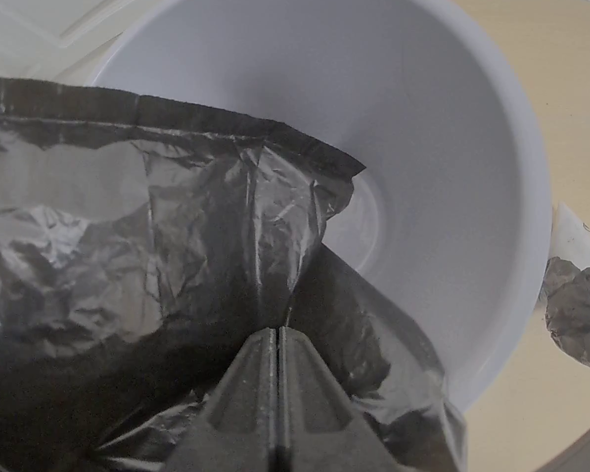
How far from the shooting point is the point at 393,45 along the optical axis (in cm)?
9.5

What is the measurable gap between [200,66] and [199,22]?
0.104 ft

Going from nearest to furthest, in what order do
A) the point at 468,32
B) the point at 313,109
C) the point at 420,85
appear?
the point at 468,32, the point at 420,85, the point at 313,109

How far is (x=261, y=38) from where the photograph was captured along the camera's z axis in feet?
0.418

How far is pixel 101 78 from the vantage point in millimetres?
106

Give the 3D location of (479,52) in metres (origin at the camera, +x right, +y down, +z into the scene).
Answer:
(0.064, -0.058, 0.062)

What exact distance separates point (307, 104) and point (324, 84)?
28 mm

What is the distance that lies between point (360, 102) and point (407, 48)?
0.209ft

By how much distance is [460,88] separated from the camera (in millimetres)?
80

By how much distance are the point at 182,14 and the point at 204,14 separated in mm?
12

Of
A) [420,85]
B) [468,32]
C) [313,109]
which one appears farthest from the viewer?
[313,109]

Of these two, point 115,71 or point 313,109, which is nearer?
point 115,71

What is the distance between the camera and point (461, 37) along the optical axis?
64 millimetres

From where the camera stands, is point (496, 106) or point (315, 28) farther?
point (315, 28)

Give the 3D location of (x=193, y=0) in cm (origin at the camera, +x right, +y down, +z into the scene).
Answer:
(-5.2, -12.4, 9.4)

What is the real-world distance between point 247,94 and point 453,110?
14.6cm

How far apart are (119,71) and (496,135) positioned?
0.622ft

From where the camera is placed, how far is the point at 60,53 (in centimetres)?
31.0

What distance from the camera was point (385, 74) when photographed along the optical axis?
4.55 inches

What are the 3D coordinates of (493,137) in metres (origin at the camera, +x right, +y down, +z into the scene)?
(0.072, -0.032, 0.074)

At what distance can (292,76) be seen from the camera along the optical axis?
0.160 meters

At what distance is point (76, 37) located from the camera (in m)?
0.287

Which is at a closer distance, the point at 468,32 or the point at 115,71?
the point at 468,32
